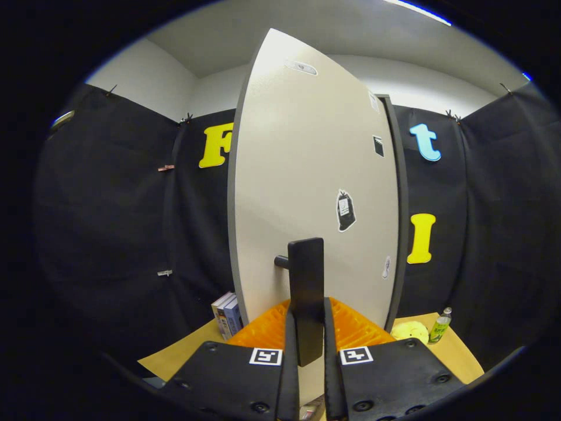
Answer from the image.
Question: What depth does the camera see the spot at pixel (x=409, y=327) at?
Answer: About 0.495 m

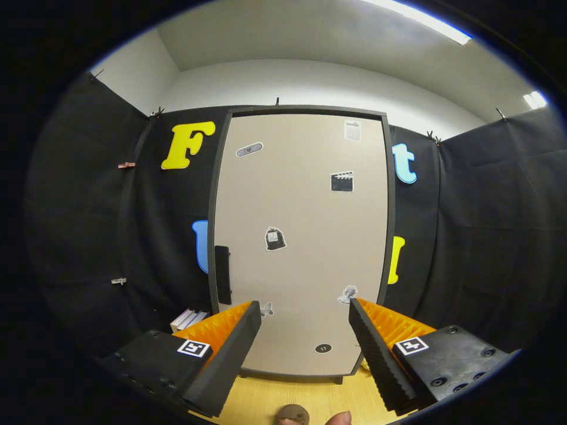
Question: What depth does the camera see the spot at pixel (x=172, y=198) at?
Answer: About 0.868 m

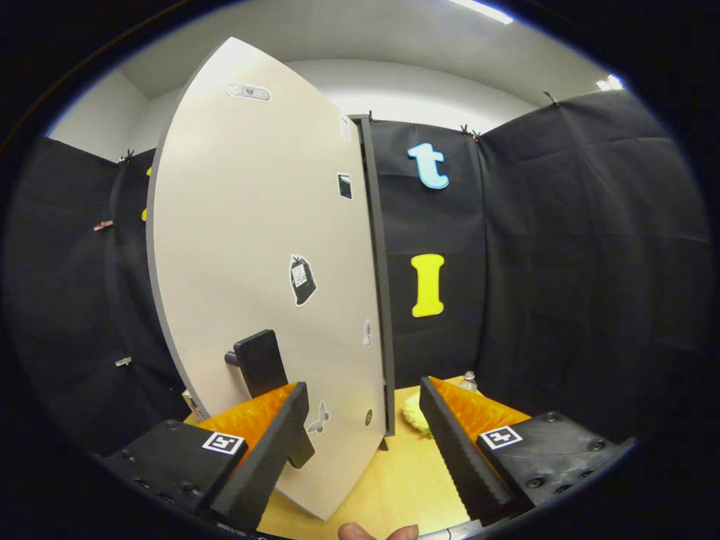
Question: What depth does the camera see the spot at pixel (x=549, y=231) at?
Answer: About 0.743 m

